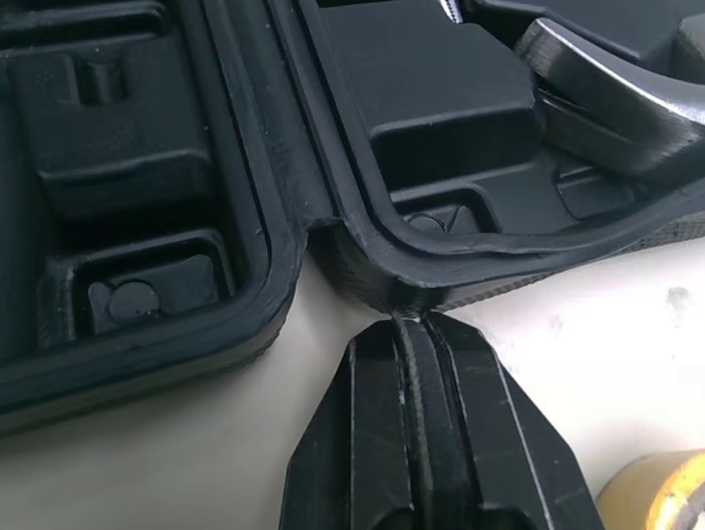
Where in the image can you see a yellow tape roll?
[698, 523]

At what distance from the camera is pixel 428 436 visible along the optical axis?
0.063 metres

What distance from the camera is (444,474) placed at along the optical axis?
2.36 inches

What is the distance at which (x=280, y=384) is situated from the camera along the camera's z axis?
3.70 inches

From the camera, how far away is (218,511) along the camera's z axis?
8.6cm

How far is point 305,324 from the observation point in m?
0.098

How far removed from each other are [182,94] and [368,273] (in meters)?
0.046

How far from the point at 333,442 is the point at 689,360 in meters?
0.086

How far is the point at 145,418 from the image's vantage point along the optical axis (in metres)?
0.090

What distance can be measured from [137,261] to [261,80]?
3.8 cm

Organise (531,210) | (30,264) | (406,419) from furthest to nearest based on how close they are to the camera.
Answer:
1. (531,210)
2. (30,264)
3. (406,419)

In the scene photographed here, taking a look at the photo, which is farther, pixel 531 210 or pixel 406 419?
pixel 531 210

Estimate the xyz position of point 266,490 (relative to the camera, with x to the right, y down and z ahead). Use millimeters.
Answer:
(-14, 38, 88)

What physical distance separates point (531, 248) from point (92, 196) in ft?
0.242

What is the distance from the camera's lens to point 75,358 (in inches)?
2.69

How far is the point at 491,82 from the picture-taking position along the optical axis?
102mm

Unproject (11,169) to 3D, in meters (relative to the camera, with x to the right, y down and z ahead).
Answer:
(-0.058, -0.016, 0.093)

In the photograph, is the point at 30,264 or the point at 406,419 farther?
the point at 30,264
